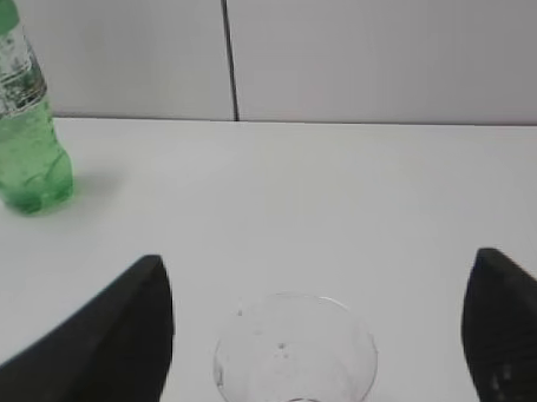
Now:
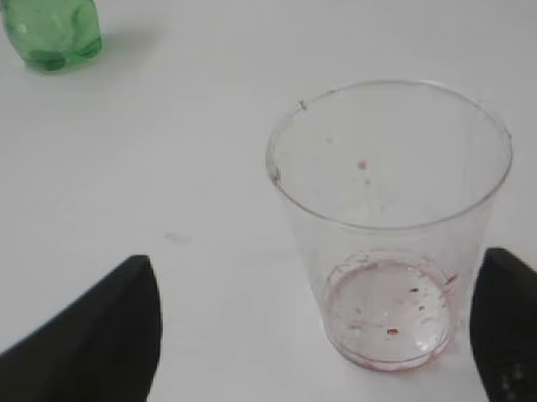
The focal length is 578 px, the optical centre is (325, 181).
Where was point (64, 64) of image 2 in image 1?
[40, 207]
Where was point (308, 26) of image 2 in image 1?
[250, 176]
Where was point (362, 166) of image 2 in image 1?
[282, 347]
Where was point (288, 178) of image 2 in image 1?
[227, 371]
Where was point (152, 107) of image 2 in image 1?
[117, 254]
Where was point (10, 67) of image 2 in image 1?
out of view
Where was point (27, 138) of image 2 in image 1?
[9, 283]
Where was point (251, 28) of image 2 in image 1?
[202, 176]
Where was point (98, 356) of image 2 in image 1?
on the gripper
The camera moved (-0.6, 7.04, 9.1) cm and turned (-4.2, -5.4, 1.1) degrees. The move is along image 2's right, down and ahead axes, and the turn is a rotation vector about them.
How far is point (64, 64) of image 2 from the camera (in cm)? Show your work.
Same point in image 1: (40, 207)
Lens distortion: small
Corrected for the turn = (40, 207) rotated by (4.2, 5.4, -1.1) degrees = (105, 169)
Parallax in y = 169 - 64 = 105 px
Pixels from centre = 169 - 181 = -12 px
Depth = (focal length * move down - pixels from centre * move ahead) / parallax = (578 * 7.04 - (-12) * 9.1) / 105 = (4069.12 - (-109.2)) / 105 = 4178.32 / 105 = 39.8 cm
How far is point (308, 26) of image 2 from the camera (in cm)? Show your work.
Same point in image 1: (250, 176)
Lens distortion: small
Corrected for the turn = (250, 176) rotated by (4.2, 5.4, -1.1) degrees = (304, 135)
Parallax in y = 135 - 26 = 109 px
Pixels from centre = 135 - 181 = -46 px
Depth = (focal length * move down - pixels from centre * move ahead) / parallax = (578 * 7.04 - (-46) * 9.1) / 109 = (4069.12 - (-418.6)) / 109 = 4487.72 / 109 = 41.2 cm
